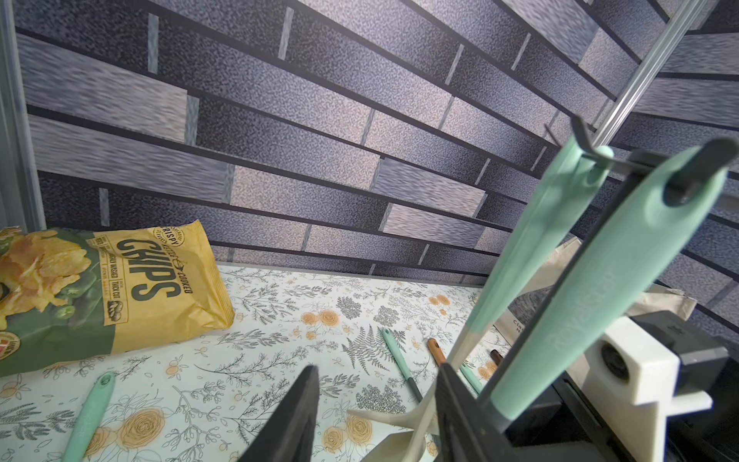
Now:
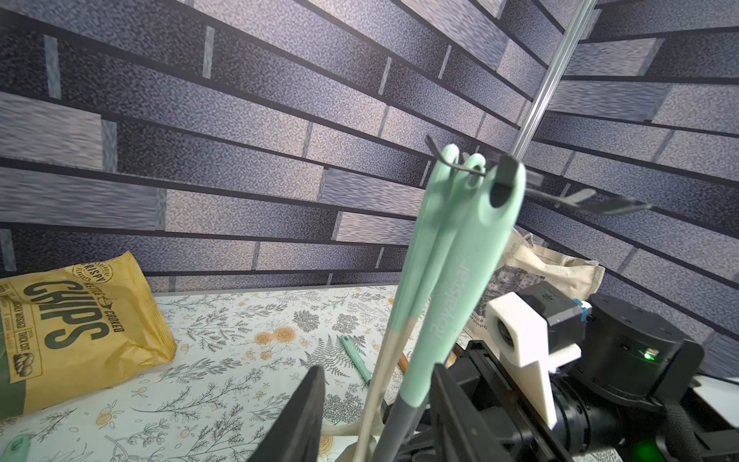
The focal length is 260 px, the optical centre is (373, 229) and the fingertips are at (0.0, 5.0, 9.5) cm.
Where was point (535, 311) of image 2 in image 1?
[662, 344]
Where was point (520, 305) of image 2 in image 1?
[639, 333]
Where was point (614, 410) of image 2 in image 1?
out of view
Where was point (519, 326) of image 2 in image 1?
[642, 358]
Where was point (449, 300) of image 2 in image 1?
[581, 309]
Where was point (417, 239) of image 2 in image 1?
[522, 236]
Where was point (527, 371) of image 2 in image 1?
[633, 410]
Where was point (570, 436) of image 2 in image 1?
out of view
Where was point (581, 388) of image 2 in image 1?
[684, 443]
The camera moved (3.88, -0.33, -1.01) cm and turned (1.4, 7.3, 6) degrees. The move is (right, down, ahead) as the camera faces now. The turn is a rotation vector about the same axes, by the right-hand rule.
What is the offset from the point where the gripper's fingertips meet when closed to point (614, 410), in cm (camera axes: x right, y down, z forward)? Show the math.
In image 1: out of view, so can't triangulate
Depth by eye ≈ 20.9 cm
Right of the camera ≈ 19.5 cm
Down from the camera ≈ 13.7 cm
From the fingertips = (right, down, depth) − fingertips = (19.5, 13.7, 20.9) − (0.0, 5.0, 9.5) = (19.5, 8.7, 11.4) cm
Between the fingers? no
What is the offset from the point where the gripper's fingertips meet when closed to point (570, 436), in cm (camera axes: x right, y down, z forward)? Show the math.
In image 1: out of view, so can't triangulate
Depth by eye ≈ 18.8 cm
Right of the camera ≈ 14.3 cm
Down from the camera ≈ 14.1 cm
From the fingertips = (right, down, depth) − fingertips = (14.3, 14.1, 18.8) − (0.0, 5.0, 9.5) = (14.3, 9.1, 9.3) cm
Between the fingers? no
